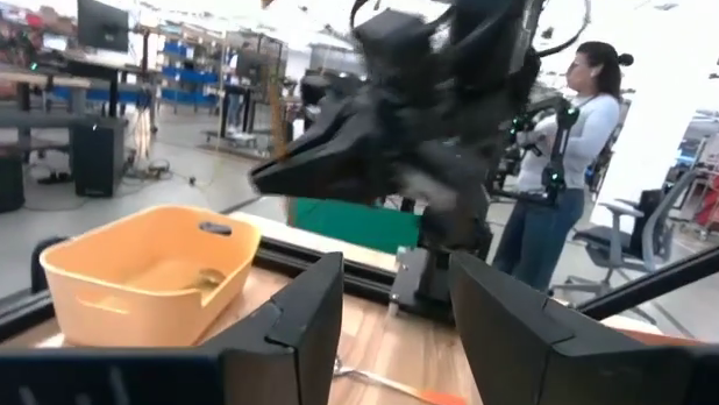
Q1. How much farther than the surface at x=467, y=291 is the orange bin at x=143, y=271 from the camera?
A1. 0.37 meters

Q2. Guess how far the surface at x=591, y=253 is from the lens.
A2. 2.50 meters

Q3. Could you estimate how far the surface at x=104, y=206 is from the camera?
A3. 2.81 meters

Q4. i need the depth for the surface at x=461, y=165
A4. 0.21 meters

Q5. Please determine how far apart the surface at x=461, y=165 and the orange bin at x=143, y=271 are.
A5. 0.41 meters

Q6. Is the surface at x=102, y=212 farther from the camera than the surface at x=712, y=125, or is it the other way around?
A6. the surface at x=712, y=125

